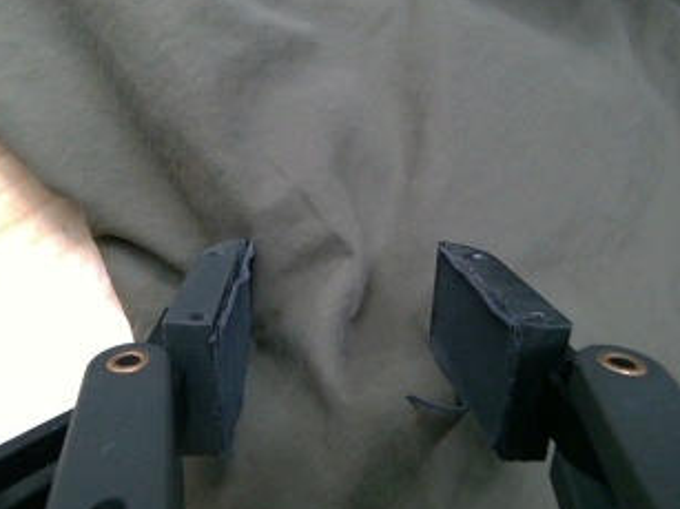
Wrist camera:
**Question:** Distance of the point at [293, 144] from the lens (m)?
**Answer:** 0.136 m

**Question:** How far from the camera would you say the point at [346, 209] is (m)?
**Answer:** 0.131 m

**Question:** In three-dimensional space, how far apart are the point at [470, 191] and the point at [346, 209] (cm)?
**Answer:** 5.0 cm

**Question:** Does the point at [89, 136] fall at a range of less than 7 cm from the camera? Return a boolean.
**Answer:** False

